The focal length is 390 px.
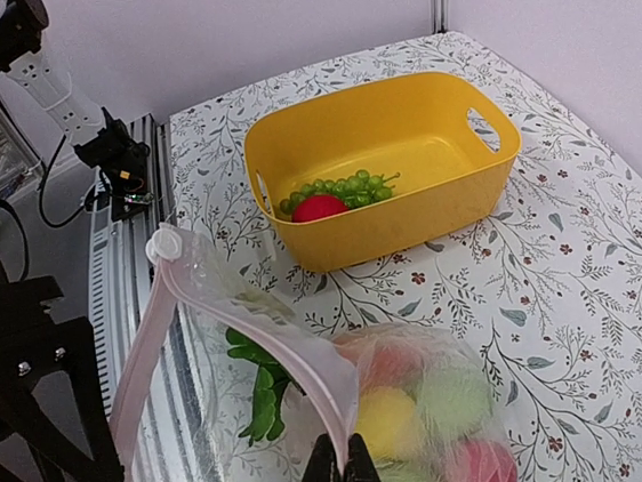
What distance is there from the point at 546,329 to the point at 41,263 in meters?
0.778

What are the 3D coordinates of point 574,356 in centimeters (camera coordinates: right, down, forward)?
(27.4, 12.5, 34.8)

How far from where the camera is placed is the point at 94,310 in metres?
0.492

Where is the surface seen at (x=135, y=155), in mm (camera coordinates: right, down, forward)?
(-319, -147, 608)

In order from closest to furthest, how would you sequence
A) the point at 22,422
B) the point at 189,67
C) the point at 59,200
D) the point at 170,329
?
the point at 22,422 < the point at 170,329 < the point at 59,200 < the point at 189,67

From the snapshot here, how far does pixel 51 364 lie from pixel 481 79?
77.8 cm

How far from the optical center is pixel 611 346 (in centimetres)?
34.2

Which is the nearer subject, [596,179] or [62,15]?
[596,179]

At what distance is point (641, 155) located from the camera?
467 mm

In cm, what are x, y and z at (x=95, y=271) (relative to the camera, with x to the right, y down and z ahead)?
(-35.1, 4.5, 53.5)

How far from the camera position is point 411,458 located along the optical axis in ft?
0.867

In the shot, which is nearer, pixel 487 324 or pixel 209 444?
pixel 209 444

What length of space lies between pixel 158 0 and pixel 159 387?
68.4 centimetres

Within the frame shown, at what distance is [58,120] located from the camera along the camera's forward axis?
45.2cm

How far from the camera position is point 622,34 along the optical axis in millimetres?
407

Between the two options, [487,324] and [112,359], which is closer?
[487,324]

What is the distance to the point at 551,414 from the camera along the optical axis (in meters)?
0.320

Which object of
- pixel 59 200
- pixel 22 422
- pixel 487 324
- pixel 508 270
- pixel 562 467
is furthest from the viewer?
pixel 59 200

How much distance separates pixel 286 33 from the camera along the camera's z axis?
76.9cm

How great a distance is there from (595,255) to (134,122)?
0.903 meters

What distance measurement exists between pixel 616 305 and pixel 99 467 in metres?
0.508

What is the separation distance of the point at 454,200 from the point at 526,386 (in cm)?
21.3

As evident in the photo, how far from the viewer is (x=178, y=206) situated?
0.586 metres
